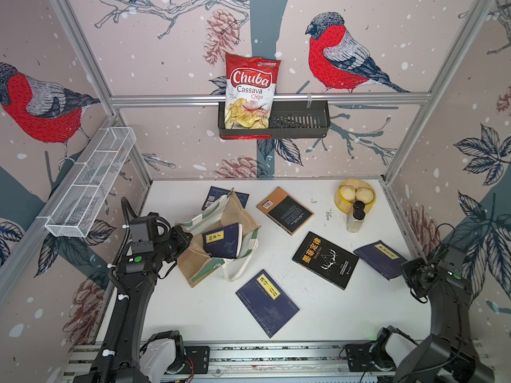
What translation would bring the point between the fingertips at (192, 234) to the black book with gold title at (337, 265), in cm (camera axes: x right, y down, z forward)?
50.0, 13.0, 11.9
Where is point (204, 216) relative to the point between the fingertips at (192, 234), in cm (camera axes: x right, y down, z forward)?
3.6, -6.0, 0.5
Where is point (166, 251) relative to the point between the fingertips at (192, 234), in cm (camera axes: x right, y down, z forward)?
-3.2, 2.5, -14.5
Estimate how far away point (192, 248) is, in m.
0.758
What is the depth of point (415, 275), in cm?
71.6
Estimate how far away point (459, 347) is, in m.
0.415
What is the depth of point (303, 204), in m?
1.124
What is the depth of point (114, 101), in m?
0.941
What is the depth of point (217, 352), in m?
1.112
